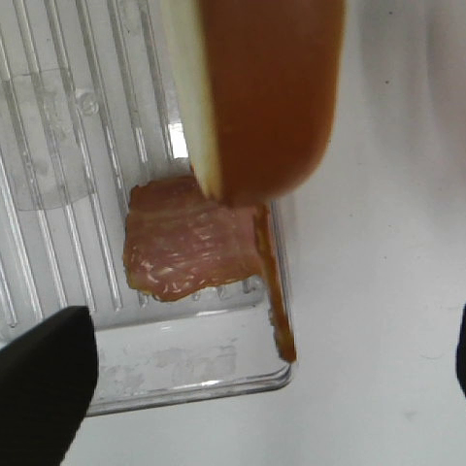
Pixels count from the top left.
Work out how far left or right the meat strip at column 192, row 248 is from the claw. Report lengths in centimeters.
Left 3.1 centimeters
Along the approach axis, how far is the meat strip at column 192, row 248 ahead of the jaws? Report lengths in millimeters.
About 64 millimeters
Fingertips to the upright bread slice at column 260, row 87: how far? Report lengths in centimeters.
About 7.5 centimeters
